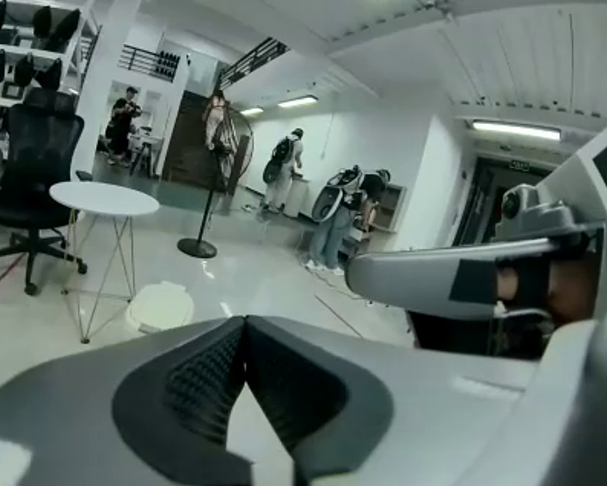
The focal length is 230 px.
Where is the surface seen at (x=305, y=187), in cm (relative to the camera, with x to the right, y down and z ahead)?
(4.8, -103.9, 427.4)

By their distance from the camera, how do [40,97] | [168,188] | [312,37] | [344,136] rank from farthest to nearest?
[344,136] → [168,188] → [312,37] → [40,97]

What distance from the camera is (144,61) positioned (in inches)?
195.39

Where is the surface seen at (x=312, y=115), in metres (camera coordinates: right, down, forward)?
(0.293, -2.703, 4.527)

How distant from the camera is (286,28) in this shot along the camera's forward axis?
82.84 inches

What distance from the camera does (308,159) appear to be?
458.4cm

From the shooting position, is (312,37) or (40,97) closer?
(40,97)

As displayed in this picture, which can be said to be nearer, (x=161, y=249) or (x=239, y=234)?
(x=161, y=249)

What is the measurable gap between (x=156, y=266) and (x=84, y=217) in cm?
108.7

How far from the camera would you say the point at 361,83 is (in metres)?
3.028

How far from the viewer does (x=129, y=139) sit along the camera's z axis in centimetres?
328.8

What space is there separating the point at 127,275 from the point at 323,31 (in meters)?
3.422

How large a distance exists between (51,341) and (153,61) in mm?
8833

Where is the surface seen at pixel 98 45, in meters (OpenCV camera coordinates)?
(-1.726, -1.737, 1.038)

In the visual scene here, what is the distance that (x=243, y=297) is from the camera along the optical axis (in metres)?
1.756

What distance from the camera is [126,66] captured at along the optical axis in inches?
179.66

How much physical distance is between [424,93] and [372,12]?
1.489 m

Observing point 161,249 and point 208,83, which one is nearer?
point 161,249

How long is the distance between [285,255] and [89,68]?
299.1 centimetres

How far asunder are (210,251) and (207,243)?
0.639 feet

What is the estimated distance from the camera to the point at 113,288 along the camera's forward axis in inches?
44.76

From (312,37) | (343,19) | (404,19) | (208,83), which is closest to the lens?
(404,19)

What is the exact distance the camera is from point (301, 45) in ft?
7.589
